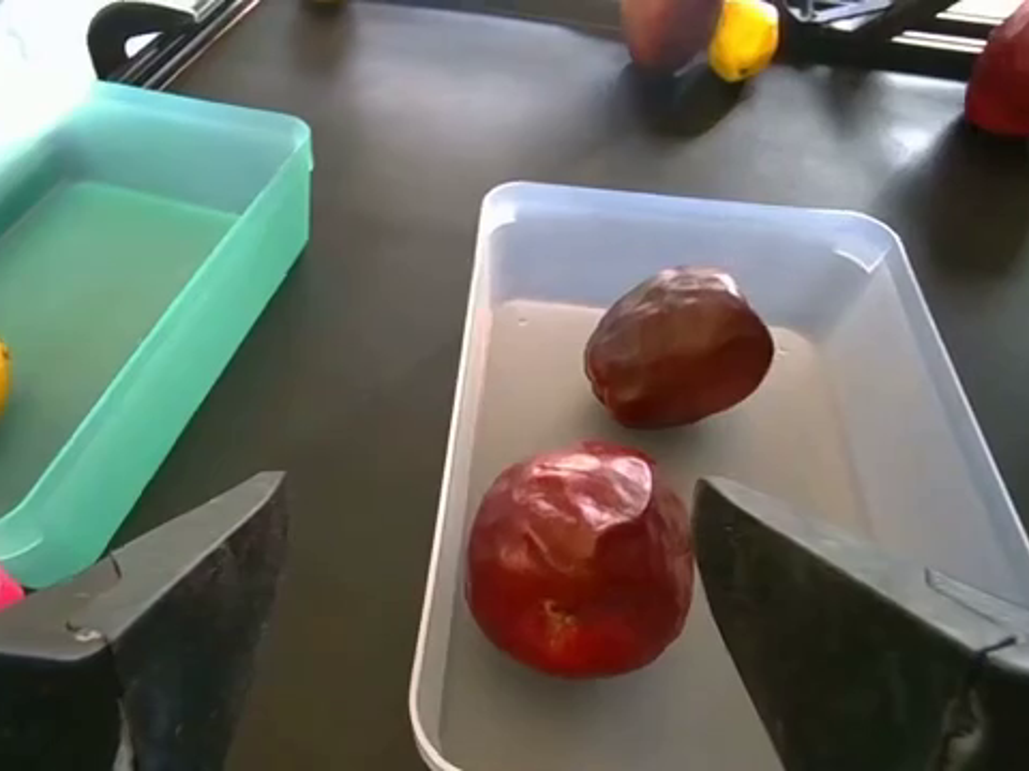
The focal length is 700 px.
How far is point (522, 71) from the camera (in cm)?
51.3
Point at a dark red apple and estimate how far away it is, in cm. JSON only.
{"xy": [579, 538], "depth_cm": 19.4}
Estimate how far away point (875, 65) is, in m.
0.517
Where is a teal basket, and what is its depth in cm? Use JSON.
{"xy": [88, 217], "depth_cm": 40.3}
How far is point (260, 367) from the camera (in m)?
0.337
